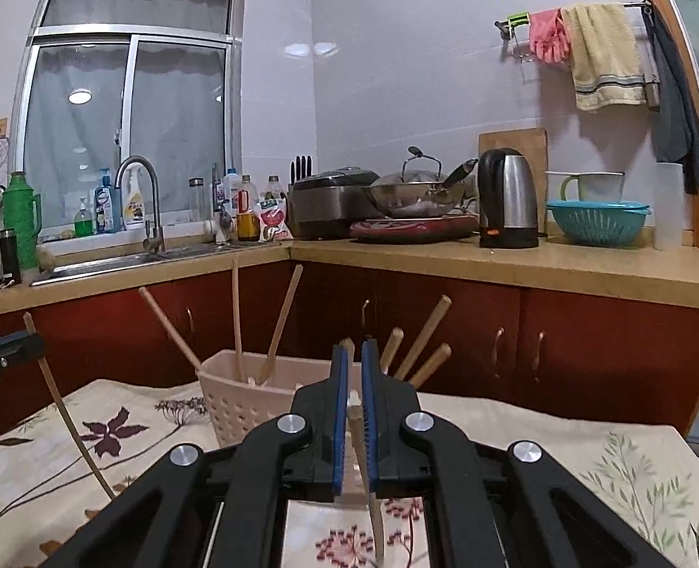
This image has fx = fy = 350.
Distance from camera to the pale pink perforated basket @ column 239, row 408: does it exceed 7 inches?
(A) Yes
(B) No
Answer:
A
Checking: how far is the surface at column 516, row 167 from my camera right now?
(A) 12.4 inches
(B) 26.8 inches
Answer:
B
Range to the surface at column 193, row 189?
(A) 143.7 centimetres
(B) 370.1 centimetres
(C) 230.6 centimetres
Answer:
A
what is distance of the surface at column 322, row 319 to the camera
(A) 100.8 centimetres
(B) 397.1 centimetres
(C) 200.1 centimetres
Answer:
A
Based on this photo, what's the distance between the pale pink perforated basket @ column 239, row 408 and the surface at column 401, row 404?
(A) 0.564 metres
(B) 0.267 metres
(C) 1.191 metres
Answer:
B
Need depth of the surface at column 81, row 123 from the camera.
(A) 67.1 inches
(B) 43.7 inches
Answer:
B
